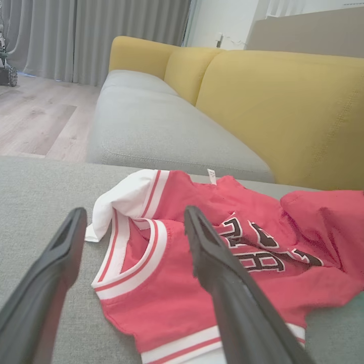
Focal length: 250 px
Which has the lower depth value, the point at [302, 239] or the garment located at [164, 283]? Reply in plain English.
Closer: the garment located at [164, 283]
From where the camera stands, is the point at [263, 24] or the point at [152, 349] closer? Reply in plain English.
The point at [152, 349], it seems.
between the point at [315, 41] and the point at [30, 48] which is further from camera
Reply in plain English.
The more distant is the point at [30, 48].
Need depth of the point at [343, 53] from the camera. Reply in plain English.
It's about 102.4 centimeters away.
